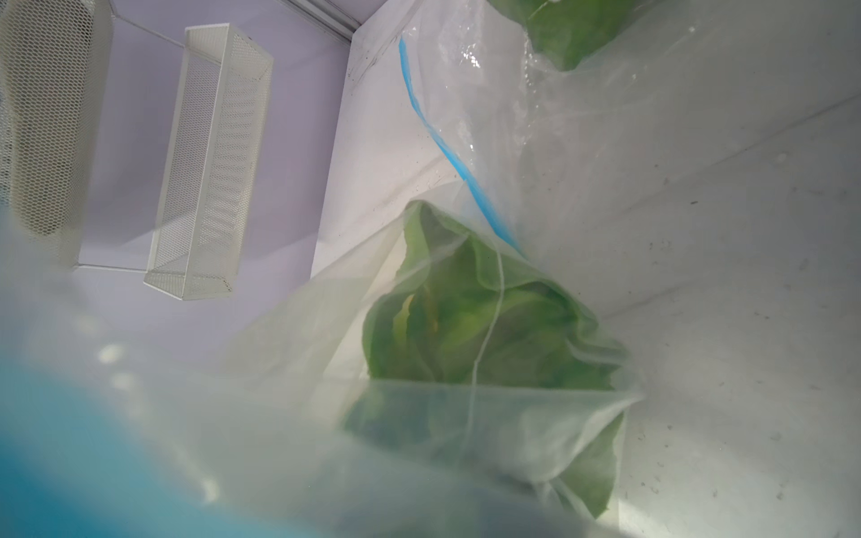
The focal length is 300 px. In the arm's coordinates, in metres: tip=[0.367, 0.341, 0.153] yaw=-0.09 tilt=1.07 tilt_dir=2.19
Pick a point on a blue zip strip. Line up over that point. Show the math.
Blue zip strip: at (482, 200)
Spot straight below the gripper: (601, 398)
Gap right in the picture ≈ -0.074 m
Gap up in the picture ≈ 0.145 m
Picture right, in the arm's axes = (cos(yaw), sin(yaw)) = (cos(-0.09), sin(-0.09)) = (0.996, -0.090)
Picture up, in the arm's axes = (-sin(yaw), cos(yaw)) = (0.090, 0.996)
Move = gap right × picture right + gap up × picture up = -0.074 × (0.996, -0.090) + 0.145 × (0.090, 0.996) = (-0.061, 0.151) m
Goal = tip + move = (0.367, 0.341) + (-0.061, 0.151) = (0.306, 0.492) m
Length of the move = √((-0.061)² + 0.151²) = 0.163 m
Lined up before the move (within 0.02 m)? 0.163 ≥ 0.02, so no
